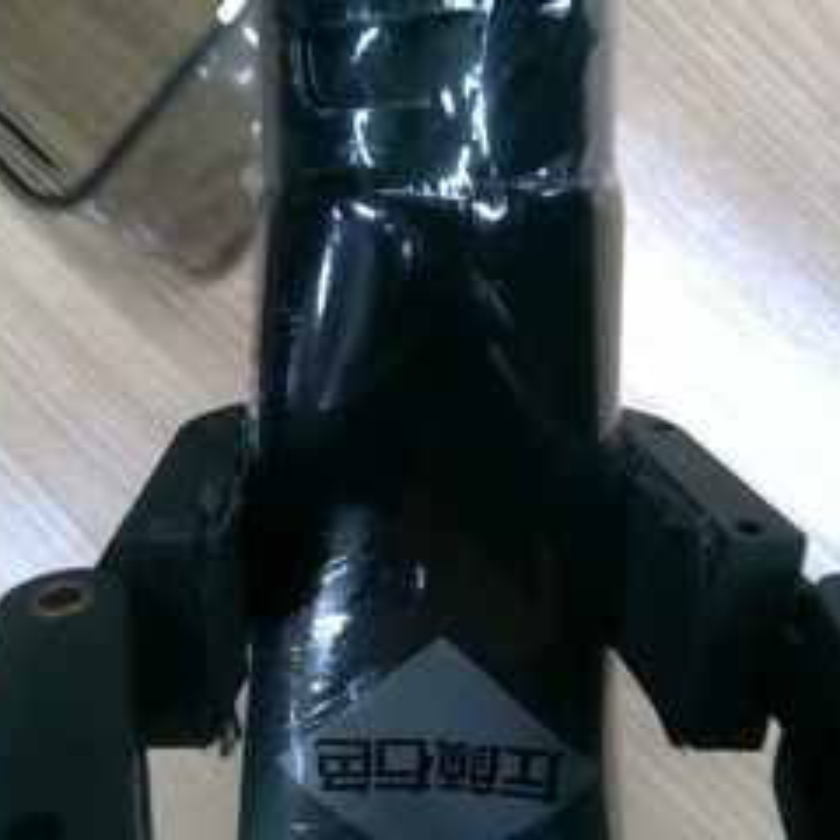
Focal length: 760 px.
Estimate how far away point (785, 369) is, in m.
0.189
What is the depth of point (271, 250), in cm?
8.1
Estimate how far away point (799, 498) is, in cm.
18.8
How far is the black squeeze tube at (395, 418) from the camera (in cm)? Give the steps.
True size ≈ 3.9 cm
Opposite edges: (252, 416), (612, 422)
Size in pixels = √((612 − 252)² + (422 − 416)²) = 360 px
Distance = focal length × true size ÷ size in pixels = 760 × 3.9 ÷ 360 = 8.2 cm
